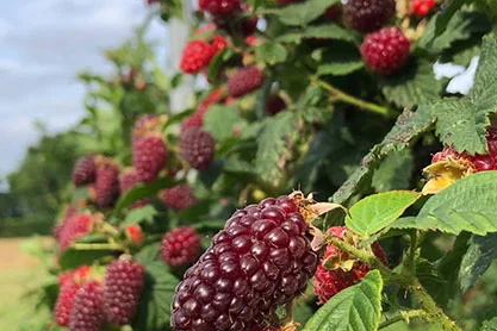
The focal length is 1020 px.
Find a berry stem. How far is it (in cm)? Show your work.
Location: (354, 99)
Edge pixels: (312, 81), (396, 116)
Size in the image = sqrt((396 - 312)^2 + (116 - 81)^2) = 91 px
True size ≈ 3.7 cm
Depth = focal length * true size / size in the image = 1020 * 3.7 / 91 = 41.5 cm
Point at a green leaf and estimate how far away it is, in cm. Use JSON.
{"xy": [484, 205], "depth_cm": 22.6}
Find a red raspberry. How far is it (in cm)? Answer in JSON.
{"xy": [244, 274], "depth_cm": 23.8}
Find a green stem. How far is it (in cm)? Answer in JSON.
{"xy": [449, 325], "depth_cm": 24.2}
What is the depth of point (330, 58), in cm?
42.4
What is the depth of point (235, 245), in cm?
24.5
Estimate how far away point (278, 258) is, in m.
0.24
